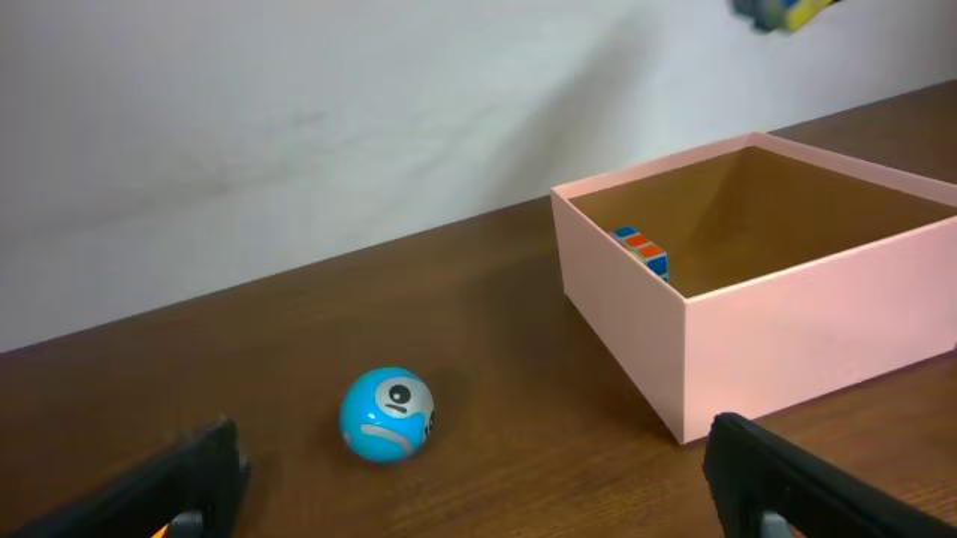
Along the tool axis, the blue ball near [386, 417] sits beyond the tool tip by 15 cm.
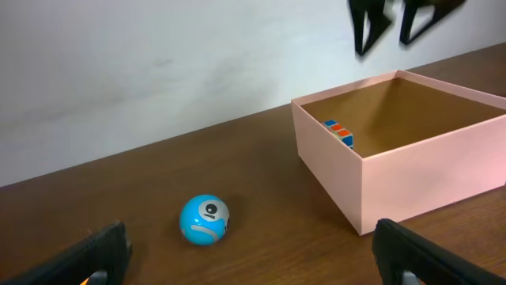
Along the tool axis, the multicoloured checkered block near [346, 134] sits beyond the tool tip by 26 cm.
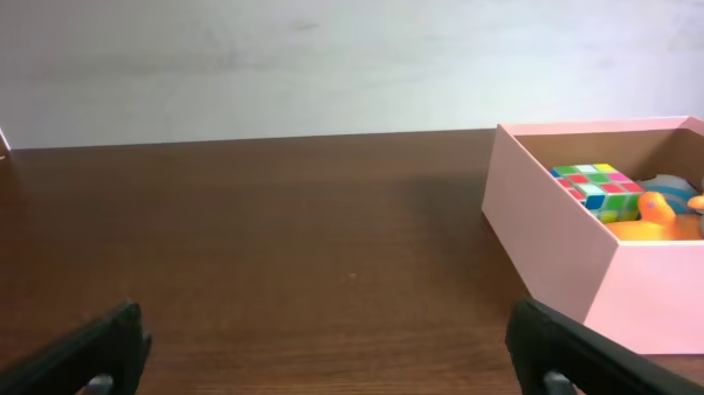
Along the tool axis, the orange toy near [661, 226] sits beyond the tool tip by 17 cm.
